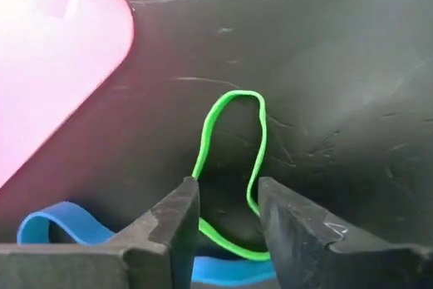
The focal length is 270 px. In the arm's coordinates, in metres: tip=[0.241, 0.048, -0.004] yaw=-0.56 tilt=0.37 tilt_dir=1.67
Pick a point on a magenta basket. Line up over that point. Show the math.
Magenta basket: at (20, 88)
Going straight down, the gripper lands at: (232, 185)
Error right in the picture ≈ -0.107 m
Error up in the picture ≈ 0.045 m
Picture right, in the arm's axes = (cos(yaw), sin(yaw)) = (cos(-0.56), sin(-0.56)) = (0.847, -0.531)
Picture up, in the arm's axes = (-sin(yaw), cos(yaw)) = (0.531, 0.847)
Move = error right · picture right + error up · picture up = -0.107 · (0.847, -0.531) + 0.045 · (0.531, 0.847) = (-0.067, 0.095) m
Goal = tip + move = (0.241, 0.048) + (-0.067, 0.095) = (0.174, 0.143) m
Distance to move = √((-0.067)² + 0.095²) = 0.116 m
Already lined up (within 0.02 m)? 0.116 ≥ 0.02, so no
